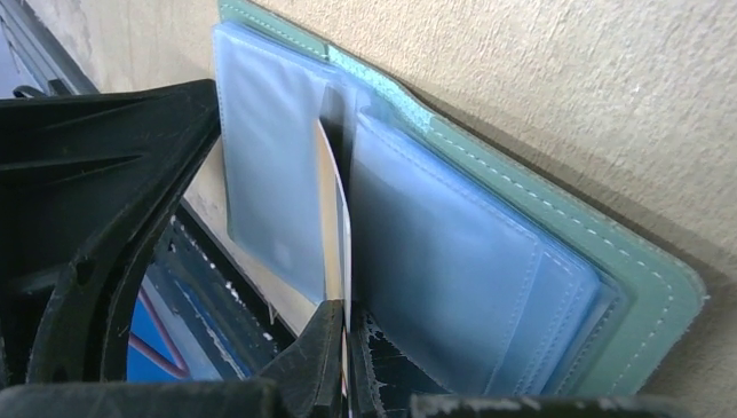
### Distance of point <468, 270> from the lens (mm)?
115 mm

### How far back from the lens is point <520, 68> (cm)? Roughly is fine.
9 cm

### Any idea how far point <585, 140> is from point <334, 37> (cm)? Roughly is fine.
7 cm

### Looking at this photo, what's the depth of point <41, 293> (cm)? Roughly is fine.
15 cm

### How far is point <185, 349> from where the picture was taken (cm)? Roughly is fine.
41 cm

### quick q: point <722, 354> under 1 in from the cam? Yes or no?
no

